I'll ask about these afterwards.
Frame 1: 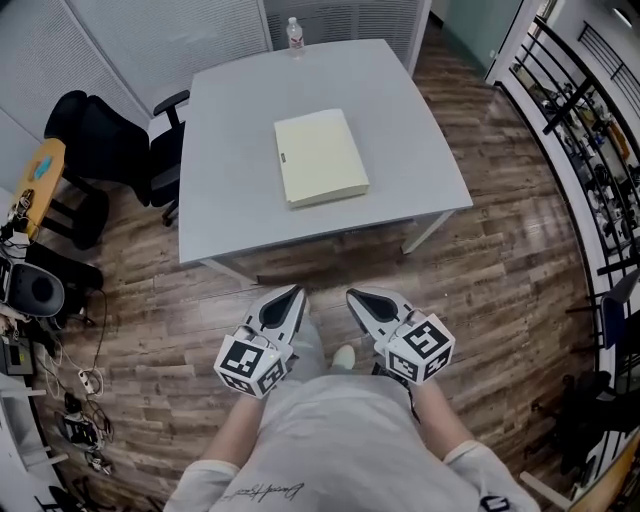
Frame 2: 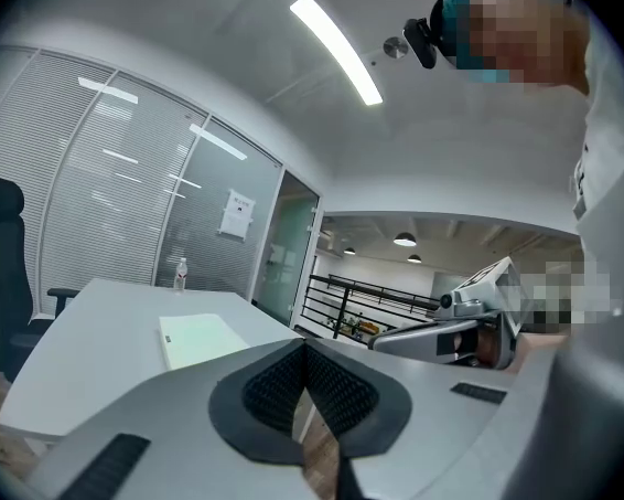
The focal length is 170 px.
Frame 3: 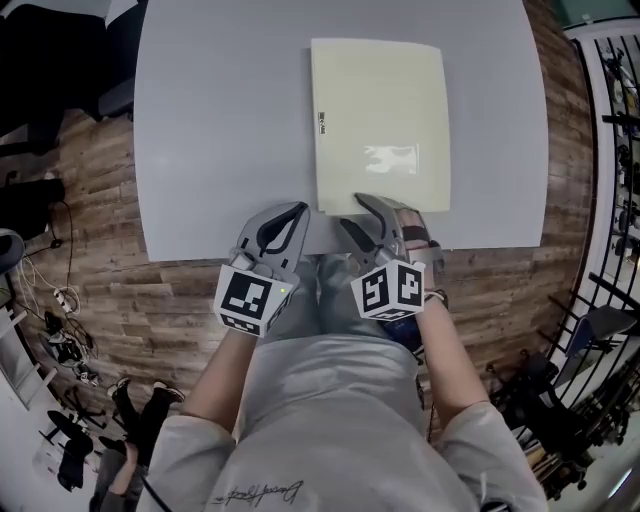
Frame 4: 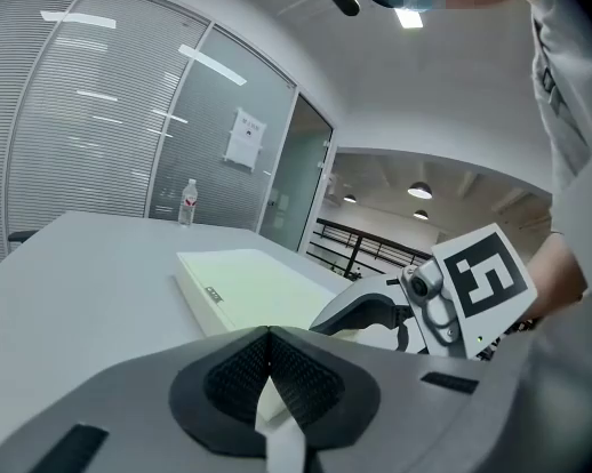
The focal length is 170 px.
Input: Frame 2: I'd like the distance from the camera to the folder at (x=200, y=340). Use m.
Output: roughly 0.40 m
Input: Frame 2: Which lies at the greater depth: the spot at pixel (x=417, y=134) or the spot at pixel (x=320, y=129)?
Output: the spot at pixel (x=320, y=129)
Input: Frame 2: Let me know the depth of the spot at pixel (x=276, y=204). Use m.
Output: roughly 2.29 m
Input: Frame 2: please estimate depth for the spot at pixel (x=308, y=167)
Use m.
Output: roughly 2.49 m
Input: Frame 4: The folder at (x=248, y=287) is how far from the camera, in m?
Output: roughly 0.27 m
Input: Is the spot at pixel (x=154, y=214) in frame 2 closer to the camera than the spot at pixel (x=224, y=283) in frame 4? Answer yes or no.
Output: no
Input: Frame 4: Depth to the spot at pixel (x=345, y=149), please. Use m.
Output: roughly 2.48 m
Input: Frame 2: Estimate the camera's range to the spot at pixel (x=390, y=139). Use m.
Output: roughly 2.43 m
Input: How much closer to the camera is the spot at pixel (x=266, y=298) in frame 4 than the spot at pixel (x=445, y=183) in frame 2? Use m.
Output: 1.56 m
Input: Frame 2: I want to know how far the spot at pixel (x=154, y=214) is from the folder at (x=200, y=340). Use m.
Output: roughly 1.32 m
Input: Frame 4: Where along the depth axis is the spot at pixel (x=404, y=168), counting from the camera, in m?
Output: roughly 3.38 m
